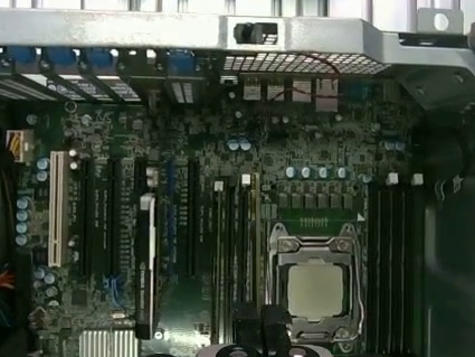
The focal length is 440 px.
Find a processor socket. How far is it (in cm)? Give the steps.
Location: (316, 288)
Endpoints: (271, 283), (359, 283)
Apparent size = 359 - 271 = 88 px
True size: about 7.1 cm
Depth = focal length * true size / apparent size = 440 * 7.1 / 88 = 35.5 cm
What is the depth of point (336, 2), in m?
0.377
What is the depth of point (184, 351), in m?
0.343
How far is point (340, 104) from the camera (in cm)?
35.7
